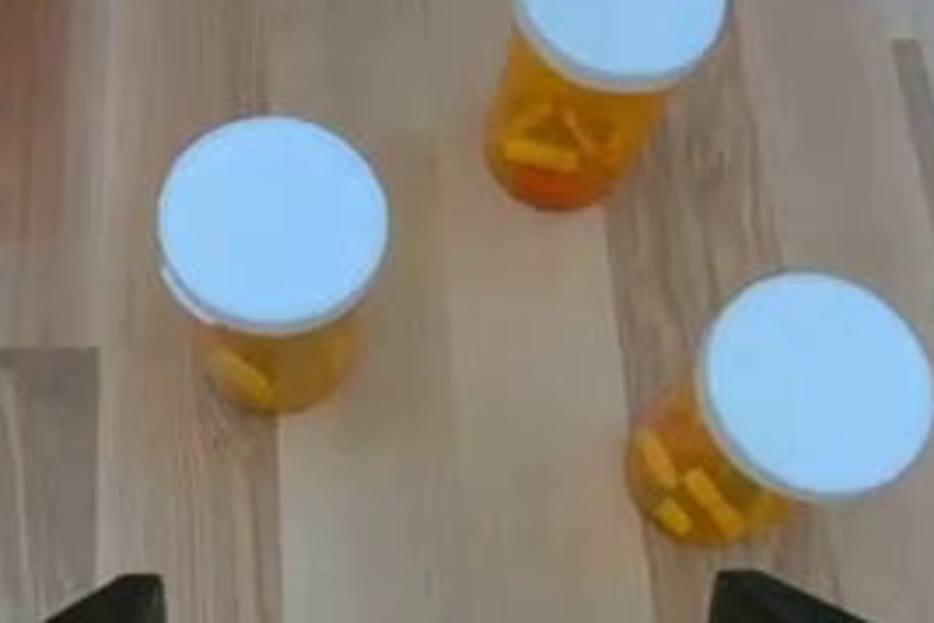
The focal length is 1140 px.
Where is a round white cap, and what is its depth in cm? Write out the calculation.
Pixel: (816, 386)
Opposite edges: (731, 303), (900, 471)
Size in pixels = √((900 - 731)² + (471 - 303)²) = 238 px
Physical size ≈ 4.4 cm
Depth = focal length · physical size / size in pixels = 1140 · 4.4 / 238 = 21.1 cm
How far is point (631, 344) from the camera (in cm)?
28.8
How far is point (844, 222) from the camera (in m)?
0.302
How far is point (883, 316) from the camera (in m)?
0.221
